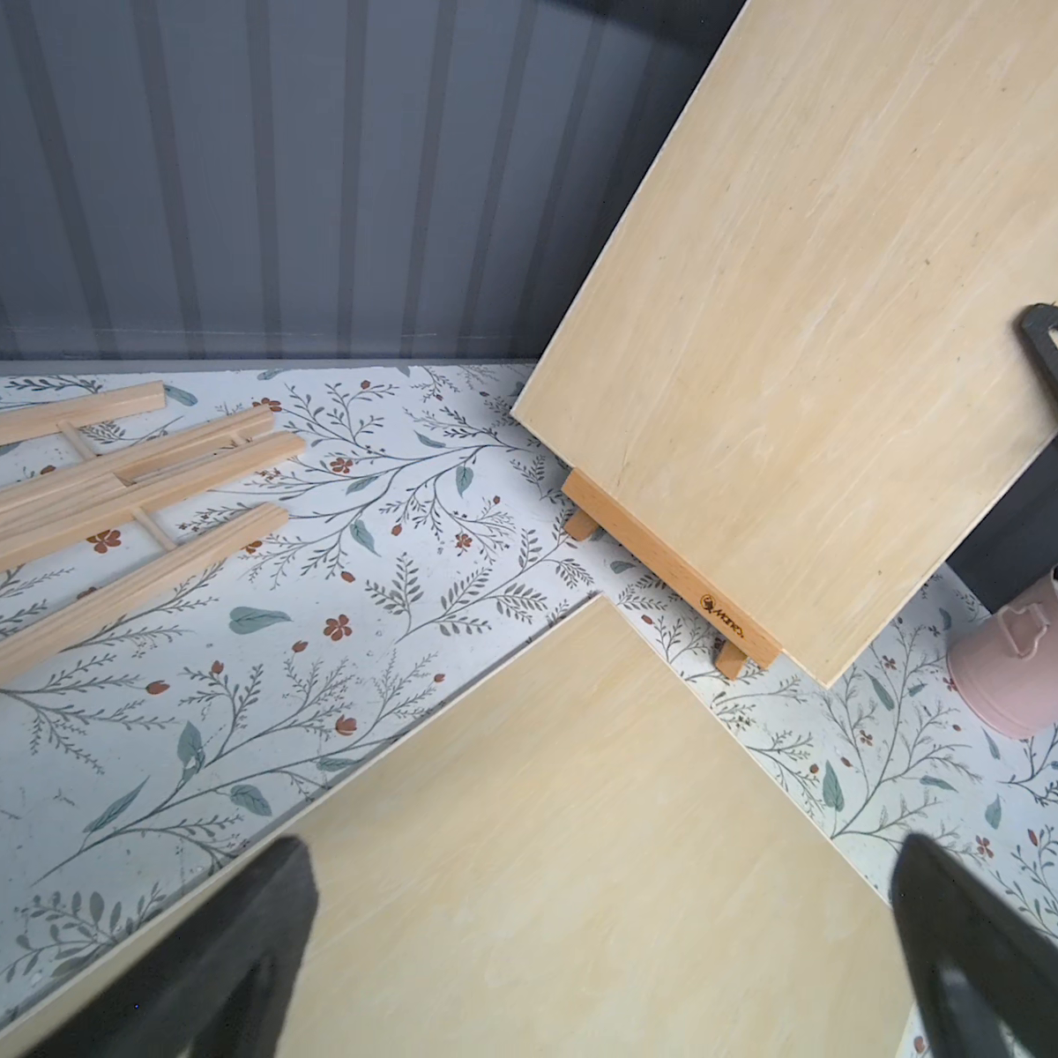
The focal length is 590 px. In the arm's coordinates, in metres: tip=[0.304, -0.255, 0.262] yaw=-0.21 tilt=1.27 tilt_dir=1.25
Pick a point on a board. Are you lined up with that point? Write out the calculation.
Board: pixel (584, 890)
Spot straight below the gripper: (419, 1049)
Gap right in the picture ≈ 0.073 m
Gap up in the picture ≈ 0.064 m
Picture right, in the arm's axes = (cos(yaw), sin(yaw)) = (cos(-0.21), sin(-0.21)) = (0.978, -0.208)
Picture up, in the arm's axes = (-sin(yaw), cos(yaw)) = (0.208, 0.978)
Move = gap right × picture right + gap up × picture up = 0.073 × (0.978, -0.208) + 0.064 × (0.208, 0.978) = (0.085, 0.047) m
Goal = tip + move = (0.304, -0.255) + (0.085, 0.047) = (0.389, -0.208) m
Distance to move = √(0.085² + 0.047²) = 0.097 m
Lined up (within 0.02 m)? 0.097 ≥ 0.02, so no
